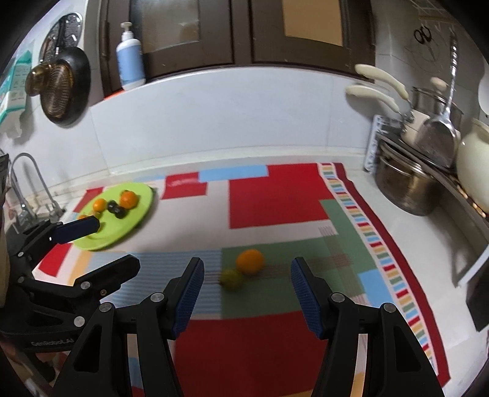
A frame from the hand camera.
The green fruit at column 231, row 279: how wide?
~2.7 cm
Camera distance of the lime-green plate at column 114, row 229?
~29.7 cm
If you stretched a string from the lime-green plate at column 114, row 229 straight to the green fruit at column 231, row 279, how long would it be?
~25.9 cm
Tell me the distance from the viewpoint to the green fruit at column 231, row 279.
~20.6 cm
